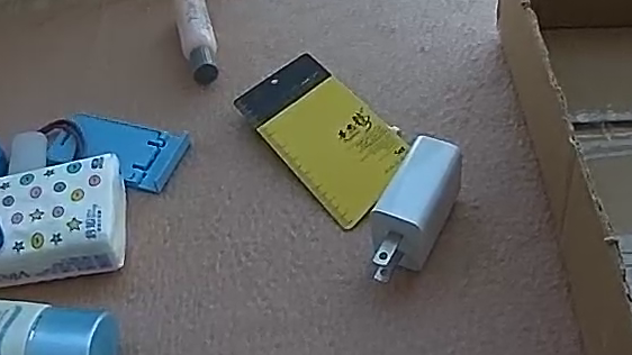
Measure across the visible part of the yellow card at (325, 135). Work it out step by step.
Real span ≈ 5.1 cm
Endpoints: (290, 167), (365, 101)
Span in the image = √((365 − 290)² + (167 − 101)²) = 100 px
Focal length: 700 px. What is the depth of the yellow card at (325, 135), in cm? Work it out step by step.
Distance from the camera = focal length × real span ÷ span in the image = 700 × 5.1 ÷ 100 = 35.7 cm
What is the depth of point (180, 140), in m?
0.364
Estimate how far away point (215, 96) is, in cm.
38.9
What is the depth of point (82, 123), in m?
0.382
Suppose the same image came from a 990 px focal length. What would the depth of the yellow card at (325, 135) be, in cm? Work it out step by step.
Distance from the camera = focal length × real span ÷ span in the image = 990 × 5.1 ÷ 100 = 50.5 cm
